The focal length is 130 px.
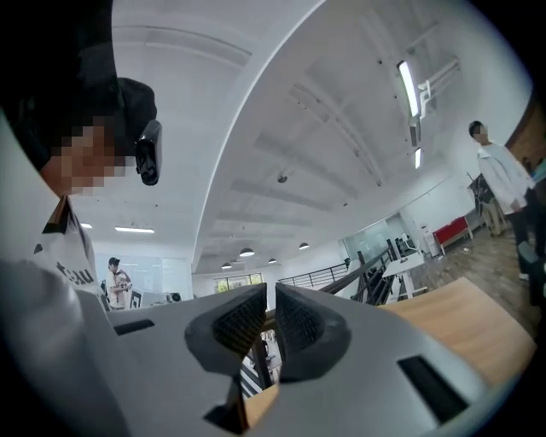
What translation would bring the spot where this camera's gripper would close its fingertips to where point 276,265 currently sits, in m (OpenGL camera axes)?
(0.322, -3.279, -9.008)

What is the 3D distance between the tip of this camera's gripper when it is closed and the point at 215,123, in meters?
2.696

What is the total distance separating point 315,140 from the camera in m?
2.547

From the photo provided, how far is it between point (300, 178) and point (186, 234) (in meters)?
4.712

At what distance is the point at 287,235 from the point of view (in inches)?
293.25

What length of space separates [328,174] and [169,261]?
614.9cm

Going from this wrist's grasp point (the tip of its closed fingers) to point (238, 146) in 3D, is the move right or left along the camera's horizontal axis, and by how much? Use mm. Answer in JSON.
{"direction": "left", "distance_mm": 270}

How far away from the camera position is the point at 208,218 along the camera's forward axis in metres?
1.833

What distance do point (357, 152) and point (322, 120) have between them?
5.177 feet

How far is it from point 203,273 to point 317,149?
7.560m

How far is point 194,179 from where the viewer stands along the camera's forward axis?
2.936 m

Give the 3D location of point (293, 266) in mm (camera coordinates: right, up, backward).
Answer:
(1374, -3115, -8308)

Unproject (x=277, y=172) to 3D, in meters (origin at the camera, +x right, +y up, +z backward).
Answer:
(0.139, 1.279, -3.355)

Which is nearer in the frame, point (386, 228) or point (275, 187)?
point (275, 187)

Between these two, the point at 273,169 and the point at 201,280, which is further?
the point at 201,280

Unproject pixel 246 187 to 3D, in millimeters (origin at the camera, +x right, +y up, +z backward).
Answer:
(-756, 944, -3594)

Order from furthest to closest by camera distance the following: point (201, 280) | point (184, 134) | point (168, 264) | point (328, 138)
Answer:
point (201, 280), point (168, 264), point (328, 138), point (184, 134)

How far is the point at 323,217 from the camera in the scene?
22.126 feet

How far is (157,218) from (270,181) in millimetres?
4186

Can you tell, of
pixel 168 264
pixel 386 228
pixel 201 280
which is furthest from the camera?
pixel 201 280

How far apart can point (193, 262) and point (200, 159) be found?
3.371 m

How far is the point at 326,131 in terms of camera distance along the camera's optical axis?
7.741 ft

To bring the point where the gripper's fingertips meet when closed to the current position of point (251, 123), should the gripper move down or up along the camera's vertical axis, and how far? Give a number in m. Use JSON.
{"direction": "up", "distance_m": 0.752}

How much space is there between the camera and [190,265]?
4114 millimetres

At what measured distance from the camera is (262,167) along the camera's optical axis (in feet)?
10.128

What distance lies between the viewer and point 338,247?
21.101 feet
